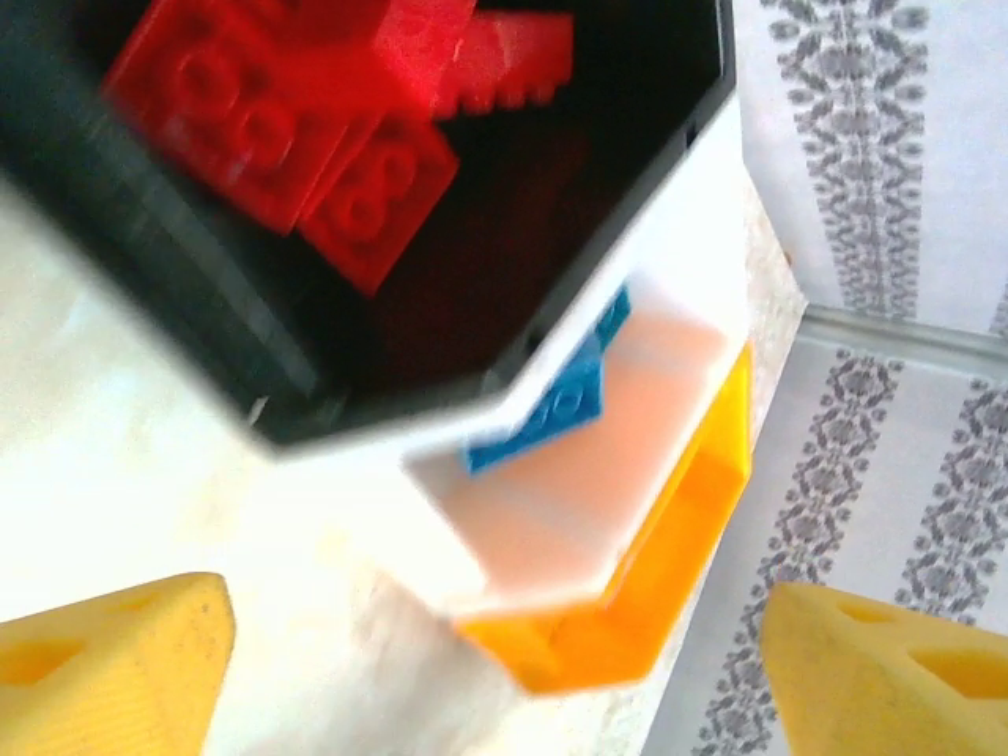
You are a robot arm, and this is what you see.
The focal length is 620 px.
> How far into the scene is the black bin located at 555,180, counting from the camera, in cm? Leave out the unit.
18.7
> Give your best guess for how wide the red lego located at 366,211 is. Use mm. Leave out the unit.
28
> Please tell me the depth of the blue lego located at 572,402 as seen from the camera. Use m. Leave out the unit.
0.254
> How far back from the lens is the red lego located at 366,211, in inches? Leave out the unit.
6.7
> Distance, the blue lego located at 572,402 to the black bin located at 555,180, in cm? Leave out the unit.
9.7
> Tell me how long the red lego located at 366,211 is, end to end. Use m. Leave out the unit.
0.047
